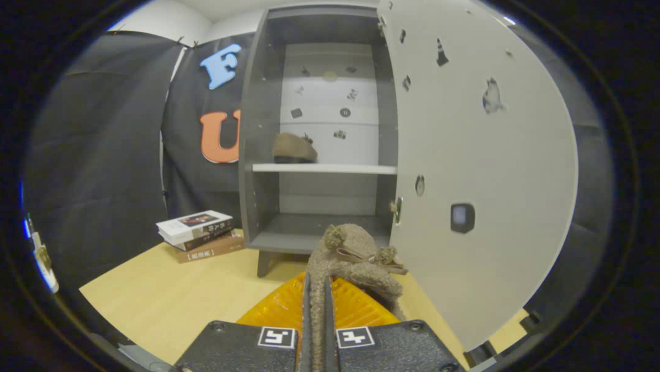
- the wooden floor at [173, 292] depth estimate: 12in.
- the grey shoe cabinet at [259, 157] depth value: 19in.
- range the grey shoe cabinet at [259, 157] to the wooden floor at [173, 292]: 18in.
